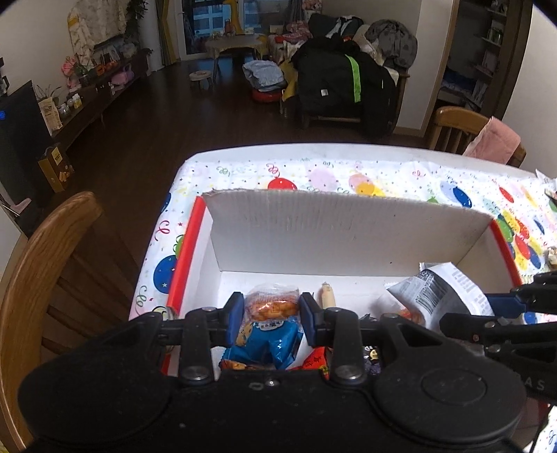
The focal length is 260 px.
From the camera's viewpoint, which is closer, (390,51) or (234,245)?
(234,245)

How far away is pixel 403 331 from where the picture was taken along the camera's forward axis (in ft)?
0.271

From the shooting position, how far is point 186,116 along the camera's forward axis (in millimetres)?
2059

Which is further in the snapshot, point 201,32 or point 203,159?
point 201,32

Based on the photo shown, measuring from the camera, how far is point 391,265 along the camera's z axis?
0.254 metres

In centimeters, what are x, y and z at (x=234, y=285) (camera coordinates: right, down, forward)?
(-4.1, 4.9, 26.4)

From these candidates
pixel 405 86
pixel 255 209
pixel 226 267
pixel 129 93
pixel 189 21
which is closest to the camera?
pixel 255 209

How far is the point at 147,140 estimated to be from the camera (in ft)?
5.999

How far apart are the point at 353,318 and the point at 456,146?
967mm

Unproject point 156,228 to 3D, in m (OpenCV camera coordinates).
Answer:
(-0.149, -0.012, 0.309)

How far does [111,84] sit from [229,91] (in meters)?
1.544

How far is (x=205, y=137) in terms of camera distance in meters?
1.817

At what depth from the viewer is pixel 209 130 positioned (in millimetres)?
1881

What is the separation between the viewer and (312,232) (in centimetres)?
22.3

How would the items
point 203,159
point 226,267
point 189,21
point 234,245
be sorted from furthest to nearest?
point 189,21, point 203,159, point 226,267, point 234,245

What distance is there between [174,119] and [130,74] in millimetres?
1631

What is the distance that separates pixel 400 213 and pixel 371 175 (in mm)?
204

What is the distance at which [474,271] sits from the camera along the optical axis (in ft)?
0.705

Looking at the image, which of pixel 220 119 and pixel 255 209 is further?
pixel 220 119

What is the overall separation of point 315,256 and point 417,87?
2185mm

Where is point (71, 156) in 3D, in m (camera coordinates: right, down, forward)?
(-1.848, -0.744, 1.763)

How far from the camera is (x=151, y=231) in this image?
124.7cm

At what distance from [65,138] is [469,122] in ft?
8.718
